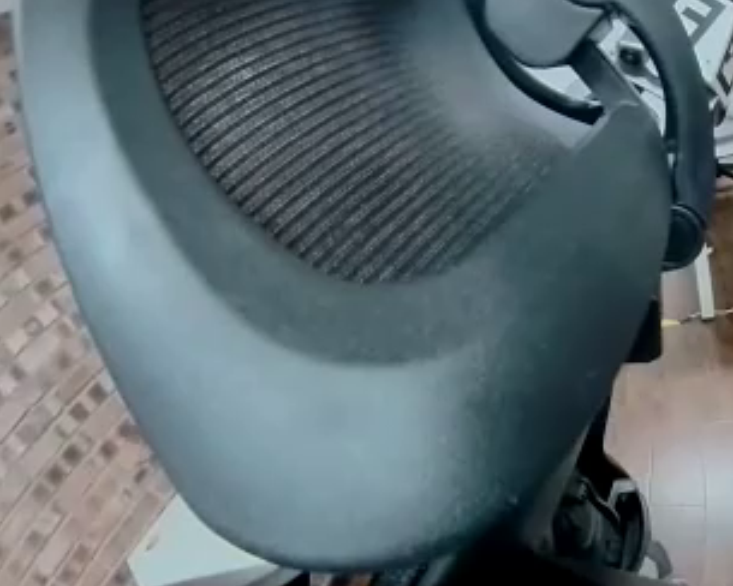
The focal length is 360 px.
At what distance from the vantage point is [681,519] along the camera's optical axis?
0.640m

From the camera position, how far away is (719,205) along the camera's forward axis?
5.957 ft

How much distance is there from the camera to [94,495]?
0.763 metres

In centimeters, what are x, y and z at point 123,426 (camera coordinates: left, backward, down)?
(68.9, -88.4, 33.1)

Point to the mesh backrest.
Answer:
(347, 94)

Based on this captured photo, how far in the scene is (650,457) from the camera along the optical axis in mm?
871

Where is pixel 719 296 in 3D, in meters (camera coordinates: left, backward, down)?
(-1.580, -1.223, -0.087)

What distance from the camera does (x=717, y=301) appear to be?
120.9 centimetres

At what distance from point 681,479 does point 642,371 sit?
532 millimetres

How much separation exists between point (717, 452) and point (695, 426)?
0.424 feet

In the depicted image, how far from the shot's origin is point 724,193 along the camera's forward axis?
1910 millimetres

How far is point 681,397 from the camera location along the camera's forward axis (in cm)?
96.5

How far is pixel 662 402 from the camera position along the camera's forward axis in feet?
3.300
